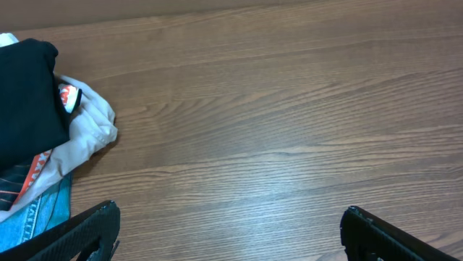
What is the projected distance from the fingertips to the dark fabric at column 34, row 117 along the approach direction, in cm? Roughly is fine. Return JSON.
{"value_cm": 17}
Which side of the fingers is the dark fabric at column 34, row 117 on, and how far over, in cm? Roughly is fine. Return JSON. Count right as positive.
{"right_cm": -22}
